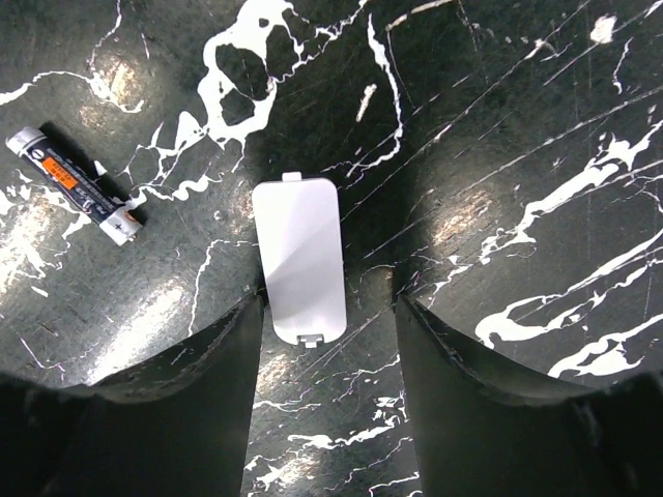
Input: How far does pixel 285,69 lie from the point of view of this shot? (in cm)
Output: 11.4 cm
Input: Which is farther away in this picture, pixel 476,408 or pixel 23,275?
Output: Pixel 23,275
Input: So how far away from us is pixel 325,120 in this picture? (in cm)
Output: 12.0 cm
Input: I need the actual distance from pixel 603,243 to pixel 285,69, not the on-screen one. (in cm)
Output: 11.8 cm
Input: distance pixel 579,21 and pixel 23,275
(in cm)
Output: 20.1 cm
